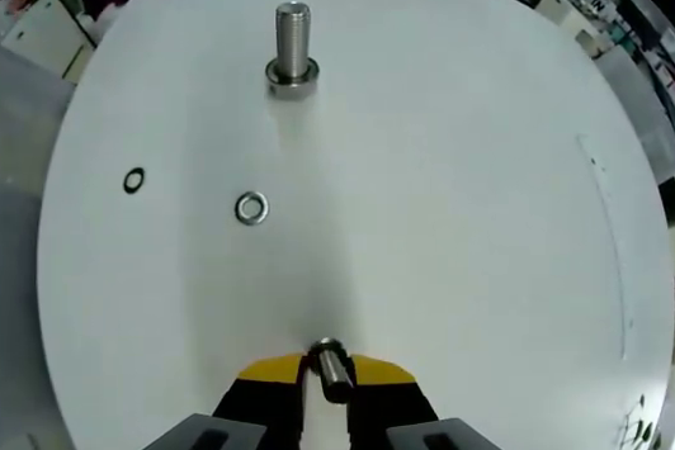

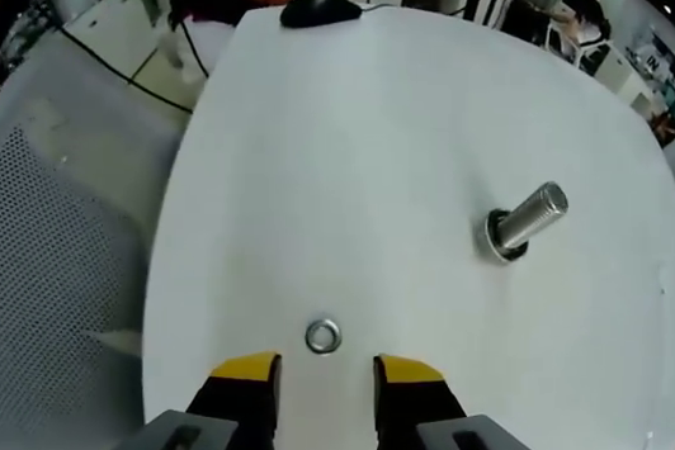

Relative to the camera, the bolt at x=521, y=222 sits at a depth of 0.109 m.
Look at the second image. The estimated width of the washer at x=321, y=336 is 0.019 m.
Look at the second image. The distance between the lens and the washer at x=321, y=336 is 0.134 m.
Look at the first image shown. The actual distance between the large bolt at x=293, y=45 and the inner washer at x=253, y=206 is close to 0.097 m.
